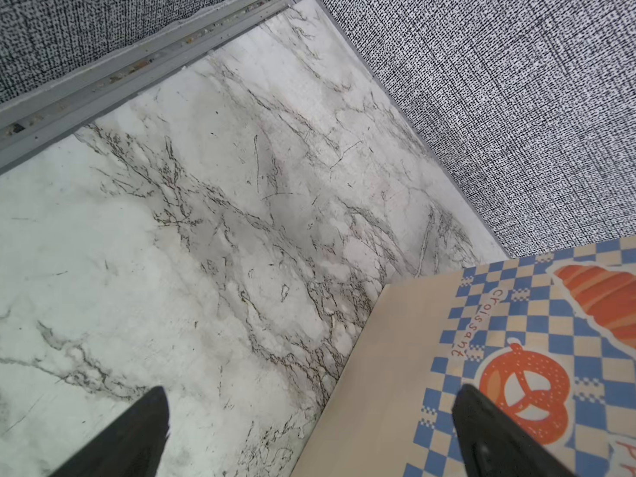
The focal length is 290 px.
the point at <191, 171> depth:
0.248 m
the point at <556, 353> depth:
0.173 m
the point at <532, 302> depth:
0.202 m
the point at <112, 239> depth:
0.204 m
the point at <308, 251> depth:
0.298 m
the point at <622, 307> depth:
0.167 m
